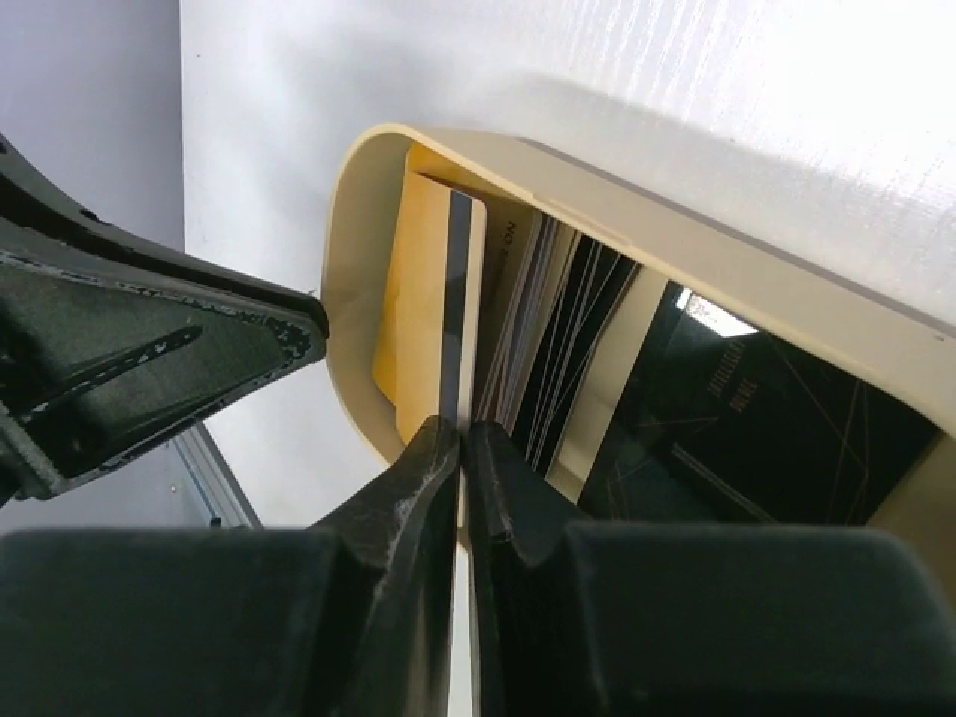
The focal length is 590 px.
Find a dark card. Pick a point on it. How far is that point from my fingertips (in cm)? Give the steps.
Where the fingertips would meet: at (464, 427), depth ≈ 14.9 cm
Dark card: at (747, 432), depth ≈ 13.4 cm
Forward = object depth - fingertip depth = 13.4 - 14.9 = -1.5 cm
Right of the fingertips ≈ 6.5 cm
Down from the fingertips ≈ -0.1 cm
Straight-line distance = √(forward² + right² + down²) = √((-1.5)² + 6.5² + (-0.1)²) = 6.7 cm
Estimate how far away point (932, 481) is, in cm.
10.9
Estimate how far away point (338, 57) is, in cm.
24.1
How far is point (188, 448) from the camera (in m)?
0.558
